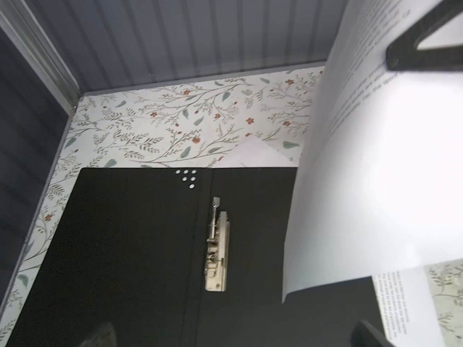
To slide the black-lined folder away from the centre of the photo, which side of it should you push on, left or right? Right.
Suppose the picture is spun 180°: on which side of the metal clip does the black-lined folder land, left or right? Right.
